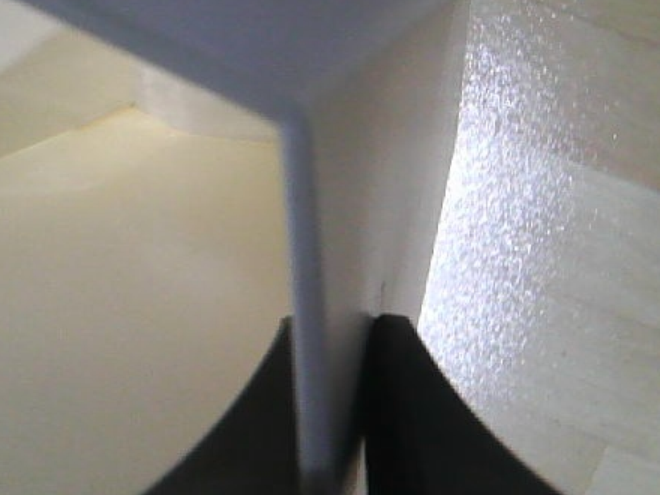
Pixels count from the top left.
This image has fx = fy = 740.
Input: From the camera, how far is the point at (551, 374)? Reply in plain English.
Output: From the viewpoint of this photo, the point at (551, 374) is 746 millimeters away.
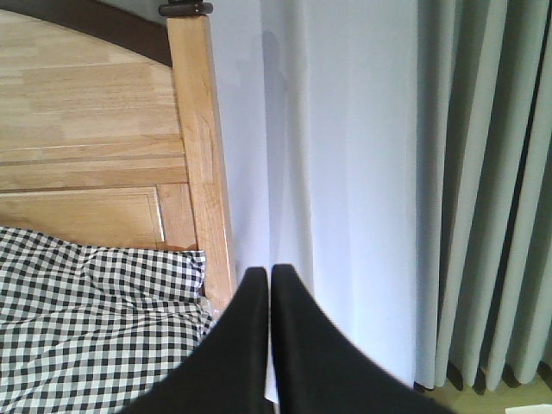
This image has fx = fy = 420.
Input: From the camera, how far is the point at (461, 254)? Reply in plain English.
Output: From the viewpoint of this photo, the point at (461, 254) is 1056 millimeters away.
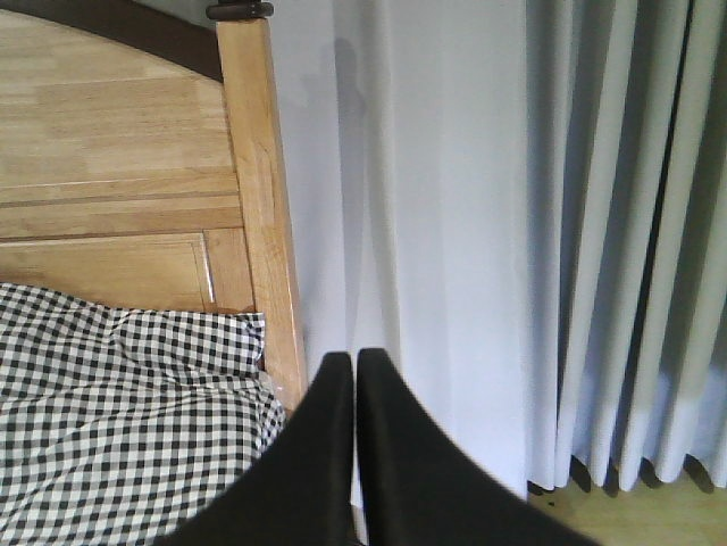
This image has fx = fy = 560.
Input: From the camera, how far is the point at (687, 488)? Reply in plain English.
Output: From the viewpoint of this photo, the point at (687, 488) is 1273 millimeters away.
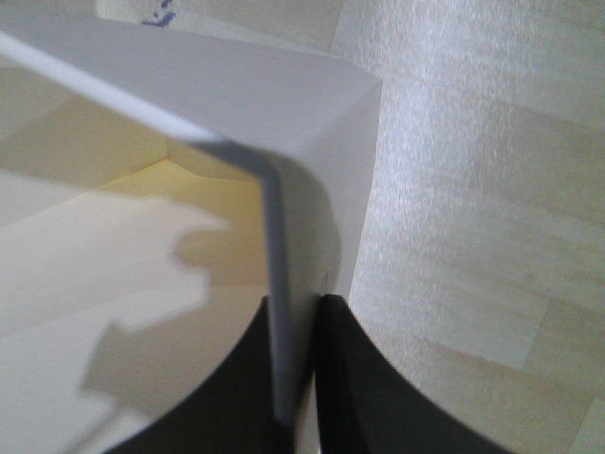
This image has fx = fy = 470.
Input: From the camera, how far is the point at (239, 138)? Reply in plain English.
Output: From the viewpoint of this photo, the point at (239, 138) is 71 millimeters away.
